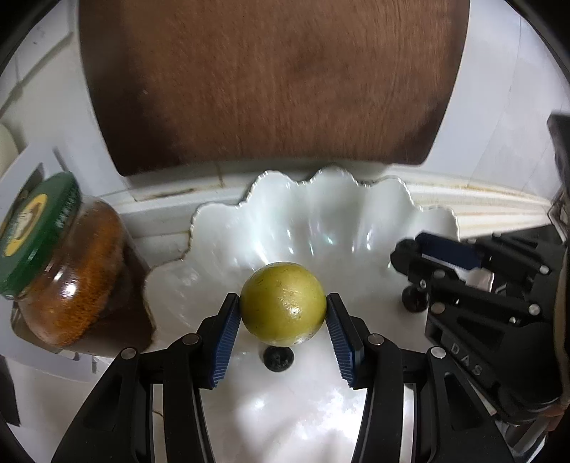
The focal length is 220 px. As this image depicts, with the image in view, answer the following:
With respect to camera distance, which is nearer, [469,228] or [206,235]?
[206,235]

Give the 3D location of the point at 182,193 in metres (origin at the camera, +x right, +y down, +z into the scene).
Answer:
(-0.100, -0.049, 0.200)

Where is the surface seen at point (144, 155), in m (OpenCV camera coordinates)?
(-0.106, -0.067, 0.135)

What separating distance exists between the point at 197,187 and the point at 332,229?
13.5 cm

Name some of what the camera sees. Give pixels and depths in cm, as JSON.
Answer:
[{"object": "scalloped white dish", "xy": [321, 210], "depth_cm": 19.0}, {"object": "round yellow-green fruit", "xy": [283, 304], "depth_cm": 9.8}]

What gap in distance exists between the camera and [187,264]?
128 millimetres

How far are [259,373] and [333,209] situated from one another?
5.88 inches

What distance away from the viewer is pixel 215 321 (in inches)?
3.54

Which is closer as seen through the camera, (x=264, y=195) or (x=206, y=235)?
(x=206, y=235)

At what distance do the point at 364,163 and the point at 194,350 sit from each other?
0.202m

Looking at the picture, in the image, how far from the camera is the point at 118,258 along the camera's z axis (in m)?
0.088

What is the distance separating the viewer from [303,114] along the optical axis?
127mm

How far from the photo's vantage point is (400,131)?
0.134m

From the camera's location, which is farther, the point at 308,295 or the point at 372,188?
the point at 372,188

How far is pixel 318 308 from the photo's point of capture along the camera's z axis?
105mm

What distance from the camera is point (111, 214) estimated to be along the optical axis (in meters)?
0.088

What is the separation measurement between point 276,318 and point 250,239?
0.080 m

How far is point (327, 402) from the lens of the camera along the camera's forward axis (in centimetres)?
12.6
